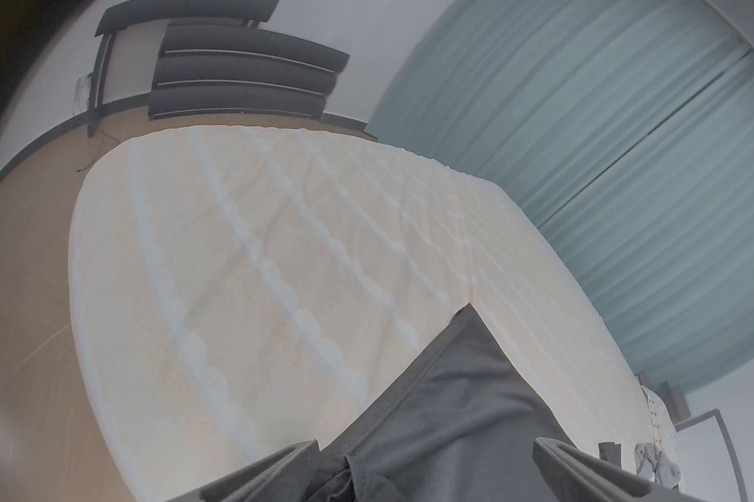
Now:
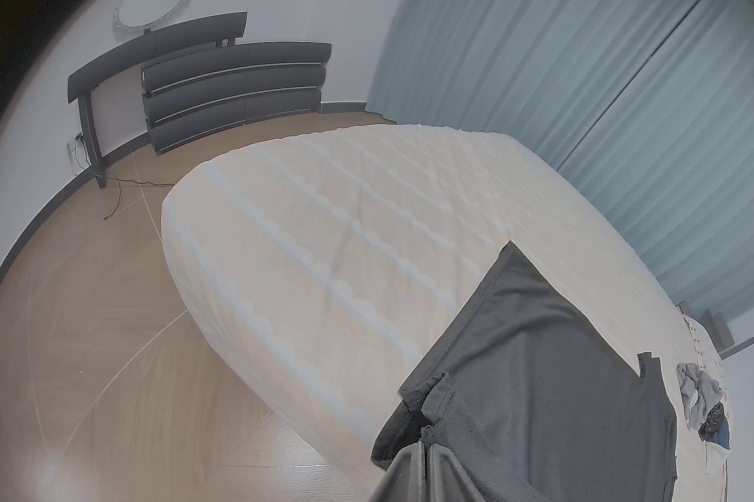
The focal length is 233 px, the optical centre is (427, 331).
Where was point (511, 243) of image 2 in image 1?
[470, 306]
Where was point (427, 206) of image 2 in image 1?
[372, 239]
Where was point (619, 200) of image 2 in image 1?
[593, 266]
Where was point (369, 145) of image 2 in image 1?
[330, 153]
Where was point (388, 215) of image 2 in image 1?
[309, 242]
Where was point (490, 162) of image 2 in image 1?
[470, 205]
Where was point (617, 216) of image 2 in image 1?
[590, 279]
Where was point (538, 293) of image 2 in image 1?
[493, 377]
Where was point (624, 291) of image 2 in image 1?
[590, 366]
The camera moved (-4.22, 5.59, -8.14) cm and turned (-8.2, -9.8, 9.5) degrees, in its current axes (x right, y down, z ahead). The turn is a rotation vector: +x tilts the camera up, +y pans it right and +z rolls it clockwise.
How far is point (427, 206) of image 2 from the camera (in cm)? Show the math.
Same point in image 1: (372, 239)
Lens distortion: too large to triangulate
Depth by eye ≈ 33.1 cm
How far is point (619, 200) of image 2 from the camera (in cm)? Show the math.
Same point in image 1: (593, 266)
Lens distortion: too large to triangulate
Depth by eye ≈ 104.5 cm
